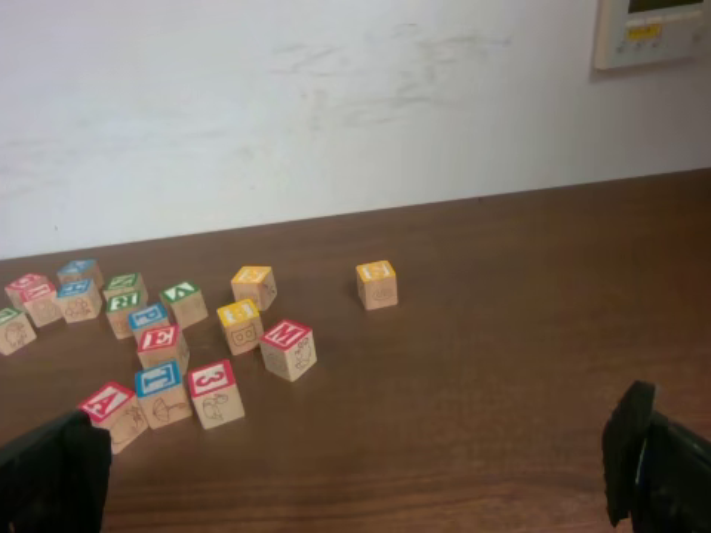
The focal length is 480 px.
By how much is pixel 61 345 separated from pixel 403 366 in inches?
12.48

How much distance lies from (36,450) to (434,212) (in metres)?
0.566

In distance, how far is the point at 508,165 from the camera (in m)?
0.623

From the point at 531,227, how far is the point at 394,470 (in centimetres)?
35.4

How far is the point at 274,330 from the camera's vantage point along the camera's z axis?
1.214 feet

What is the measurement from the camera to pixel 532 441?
29.7cm

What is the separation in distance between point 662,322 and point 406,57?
37.1cm

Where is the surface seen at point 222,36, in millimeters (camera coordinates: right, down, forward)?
(-144, -251, 515)

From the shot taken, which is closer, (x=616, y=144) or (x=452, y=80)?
(x=452, y=80)

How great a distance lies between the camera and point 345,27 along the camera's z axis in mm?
524

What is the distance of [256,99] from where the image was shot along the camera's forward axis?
0.552m

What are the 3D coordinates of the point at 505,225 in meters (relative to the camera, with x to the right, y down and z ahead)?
(0.172, -0.047, 0.558)

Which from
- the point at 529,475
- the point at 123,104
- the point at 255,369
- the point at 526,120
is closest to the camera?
the point at 529,475

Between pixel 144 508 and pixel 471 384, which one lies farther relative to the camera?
pixel 471 384

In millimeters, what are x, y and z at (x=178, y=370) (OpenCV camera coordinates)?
(-126, 75, 337)

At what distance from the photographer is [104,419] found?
30.4 cm

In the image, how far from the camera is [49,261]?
59.9cm

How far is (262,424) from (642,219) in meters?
0.462

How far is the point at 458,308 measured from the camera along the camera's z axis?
16.81 inches

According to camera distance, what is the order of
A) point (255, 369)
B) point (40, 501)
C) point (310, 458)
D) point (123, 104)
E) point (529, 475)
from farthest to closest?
point (123, 104), point (255, 369), point (310, 458), point (529, 475), point (40, 501)

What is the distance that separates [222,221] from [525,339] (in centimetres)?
40.8

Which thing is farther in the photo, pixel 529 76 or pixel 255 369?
pixel 529 76

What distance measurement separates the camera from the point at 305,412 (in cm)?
33.5
